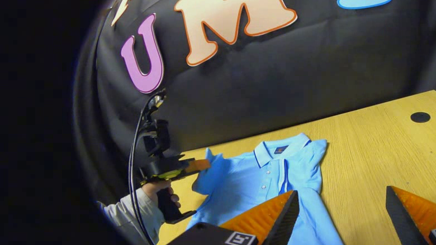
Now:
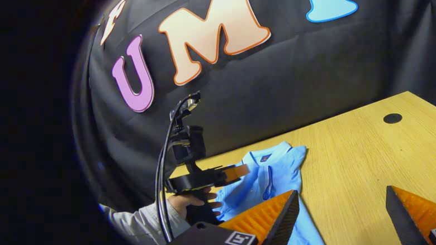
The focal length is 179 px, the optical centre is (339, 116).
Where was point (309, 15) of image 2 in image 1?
[340, 1]
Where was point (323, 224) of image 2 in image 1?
[345, 229]
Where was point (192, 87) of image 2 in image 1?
[204, 69]
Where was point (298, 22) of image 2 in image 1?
[328, 7]
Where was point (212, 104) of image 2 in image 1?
[224, 87]
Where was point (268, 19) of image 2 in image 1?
[295, 2]
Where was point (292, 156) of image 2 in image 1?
[311, 150]
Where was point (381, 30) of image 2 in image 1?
[413, 24]
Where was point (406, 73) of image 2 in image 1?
[433, 72]
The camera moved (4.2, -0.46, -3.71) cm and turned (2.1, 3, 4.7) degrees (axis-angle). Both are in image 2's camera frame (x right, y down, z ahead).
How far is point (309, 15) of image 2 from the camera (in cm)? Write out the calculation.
Same point in image 1: (340, 1)
Lens distortion: too large to triangulate
Depth by eye ~ 44.8 cm
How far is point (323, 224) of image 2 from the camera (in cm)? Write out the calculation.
Same point in image 1: (345, 229)
Lens distortion: too large to triangulate
Depth by eye ~ 25.3 cm
